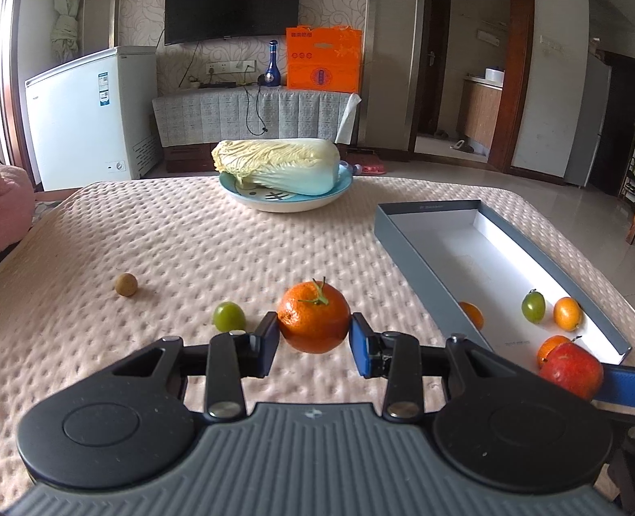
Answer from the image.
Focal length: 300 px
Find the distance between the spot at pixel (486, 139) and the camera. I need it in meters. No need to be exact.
~2.58 meters
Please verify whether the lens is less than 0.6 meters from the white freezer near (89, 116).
no
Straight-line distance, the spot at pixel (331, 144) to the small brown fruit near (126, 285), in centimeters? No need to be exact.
~33 centimeters
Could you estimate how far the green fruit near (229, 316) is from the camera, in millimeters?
~228 millimeters
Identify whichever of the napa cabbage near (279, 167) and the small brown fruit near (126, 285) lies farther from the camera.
the napa cabbage
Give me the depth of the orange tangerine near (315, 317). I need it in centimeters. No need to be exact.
~14 centimeters
